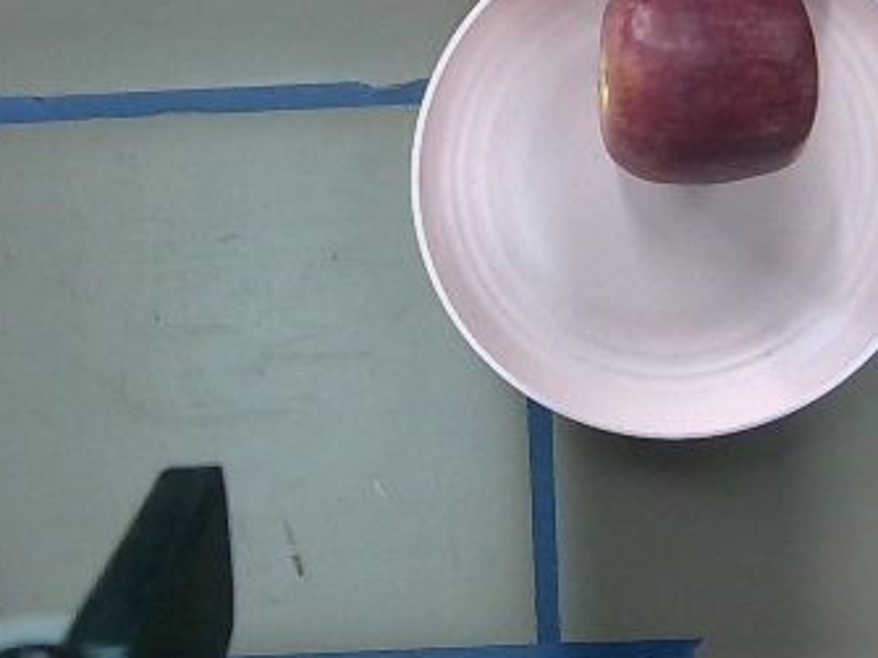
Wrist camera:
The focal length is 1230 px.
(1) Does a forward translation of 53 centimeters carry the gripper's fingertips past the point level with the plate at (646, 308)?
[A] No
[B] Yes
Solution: B
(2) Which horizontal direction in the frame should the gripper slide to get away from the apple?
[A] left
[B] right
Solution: A
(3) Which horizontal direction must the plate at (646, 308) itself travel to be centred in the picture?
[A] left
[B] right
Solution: A
